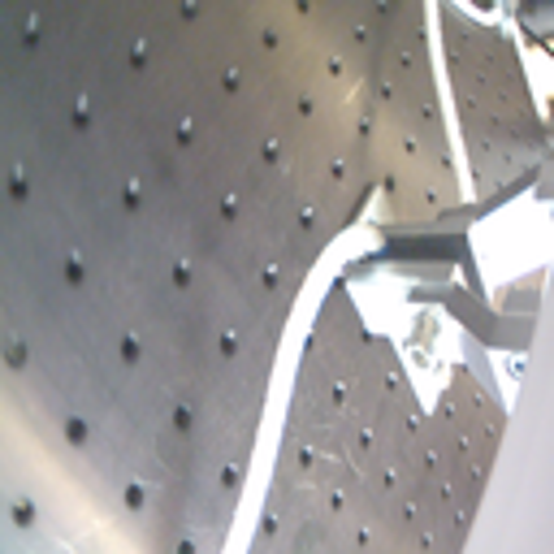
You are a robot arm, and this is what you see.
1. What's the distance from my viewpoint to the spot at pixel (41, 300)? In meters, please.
Maybe 0.117 meters.
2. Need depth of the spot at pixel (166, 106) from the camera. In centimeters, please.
Estimated at 14.2 centimeters.
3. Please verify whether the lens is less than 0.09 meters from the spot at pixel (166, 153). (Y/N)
N.
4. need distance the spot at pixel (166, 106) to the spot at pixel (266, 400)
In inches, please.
It's about 3.3 inches.
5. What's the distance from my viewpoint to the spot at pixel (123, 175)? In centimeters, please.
That's 13.3 centimeters.
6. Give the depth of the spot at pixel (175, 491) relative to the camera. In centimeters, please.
The camera is 13.9 centimeters from the spot at pixel (175, 491).
